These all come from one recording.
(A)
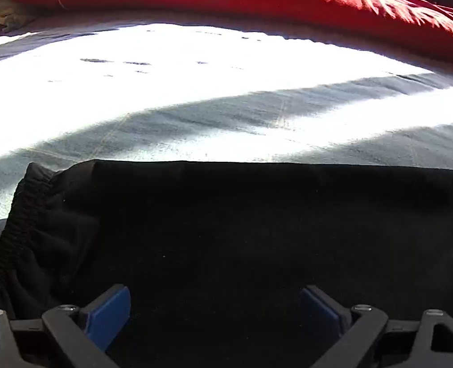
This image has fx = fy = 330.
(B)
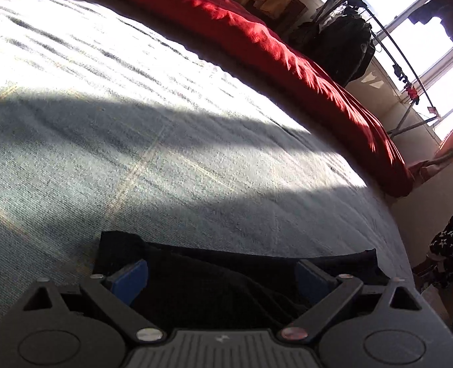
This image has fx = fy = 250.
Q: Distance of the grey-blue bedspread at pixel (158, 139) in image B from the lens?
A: 246 mm.
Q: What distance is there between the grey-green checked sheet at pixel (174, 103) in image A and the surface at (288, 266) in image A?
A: 241 mm.
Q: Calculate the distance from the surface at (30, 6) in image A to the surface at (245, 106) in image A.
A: 822 mm.
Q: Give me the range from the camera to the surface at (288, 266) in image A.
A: 210 mm.
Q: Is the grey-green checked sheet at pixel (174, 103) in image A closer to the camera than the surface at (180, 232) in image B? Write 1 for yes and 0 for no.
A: 0
